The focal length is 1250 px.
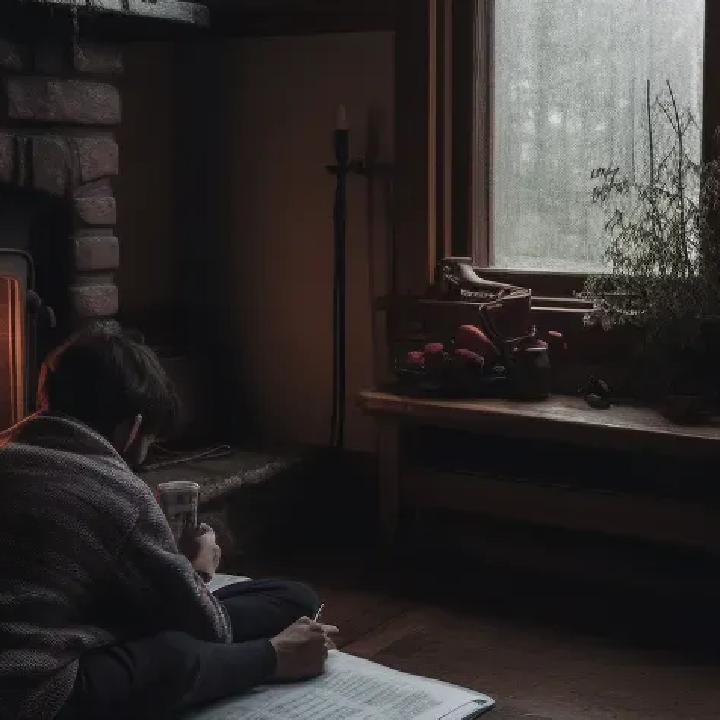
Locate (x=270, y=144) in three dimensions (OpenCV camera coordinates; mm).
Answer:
(-289, -692, 3989)

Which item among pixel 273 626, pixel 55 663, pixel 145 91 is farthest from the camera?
pixel 145 91

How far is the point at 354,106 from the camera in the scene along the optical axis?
12.5 ft

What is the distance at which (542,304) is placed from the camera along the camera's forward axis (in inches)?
140

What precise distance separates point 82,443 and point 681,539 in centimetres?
164

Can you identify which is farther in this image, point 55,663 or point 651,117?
point 651,117

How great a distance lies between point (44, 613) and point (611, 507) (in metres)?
1.62

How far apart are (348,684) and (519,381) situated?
107cm

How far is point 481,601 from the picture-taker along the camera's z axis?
321cm

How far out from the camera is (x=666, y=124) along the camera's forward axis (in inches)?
132

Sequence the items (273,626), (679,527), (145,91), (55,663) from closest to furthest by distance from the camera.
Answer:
(55,663)
(273,626)
(679,527)
(145,91)

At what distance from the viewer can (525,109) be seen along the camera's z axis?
11.8 ft

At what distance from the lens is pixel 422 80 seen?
3626 mm

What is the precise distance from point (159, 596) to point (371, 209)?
1.85 m

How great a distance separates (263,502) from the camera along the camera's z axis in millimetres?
3583

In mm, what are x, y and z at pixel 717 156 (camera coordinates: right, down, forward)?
(937, -534, 3277)

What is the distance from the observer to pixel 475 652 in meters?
2.85

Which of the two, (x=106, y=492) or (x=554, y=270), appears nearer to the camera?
(x=106, y=492)

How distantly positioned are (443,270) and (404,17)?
757mm

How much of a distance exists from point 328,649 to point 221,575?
0.56 m

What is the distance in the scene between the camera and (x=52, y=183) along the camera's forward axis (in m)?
3.29

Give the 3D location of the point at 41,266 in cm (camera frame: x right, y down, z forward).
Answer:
(-87, -26, 341)

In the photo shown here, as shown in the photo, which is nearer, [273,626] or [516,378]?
[273,626]
